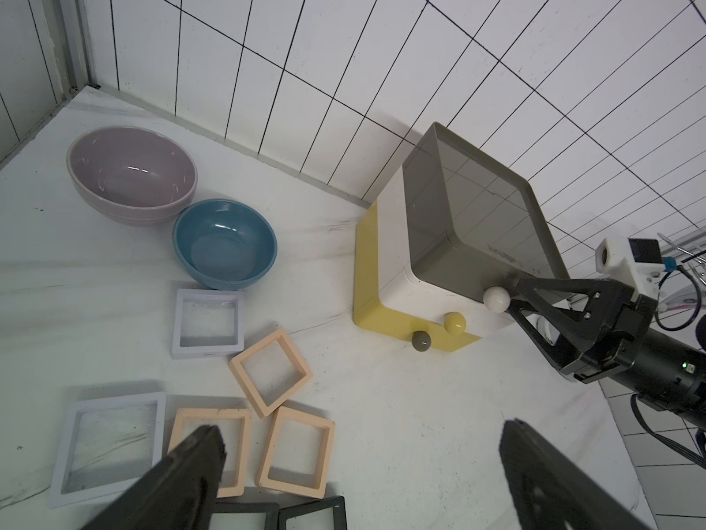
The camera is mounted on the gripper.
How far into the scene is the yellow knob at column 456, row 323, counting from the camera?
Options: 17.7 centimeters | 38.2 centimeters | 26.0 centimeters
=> 38.2 centimeters
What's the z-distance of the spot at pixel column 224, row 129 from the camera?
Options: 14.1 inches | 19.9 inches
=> 19.9 inches
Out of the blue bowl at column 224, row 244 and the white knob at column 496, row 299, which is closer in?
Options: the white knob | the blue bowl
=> the white knob
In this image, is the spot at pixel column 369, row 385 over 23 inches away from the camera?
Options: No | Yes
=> No
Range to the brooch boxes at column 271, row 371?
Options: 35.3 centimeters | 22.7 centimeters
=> 35.3 centimeters
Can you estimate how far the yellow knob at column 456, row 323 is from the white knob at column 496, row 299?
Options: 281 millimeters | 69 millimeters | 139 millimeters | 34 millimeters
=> 69 millimeters
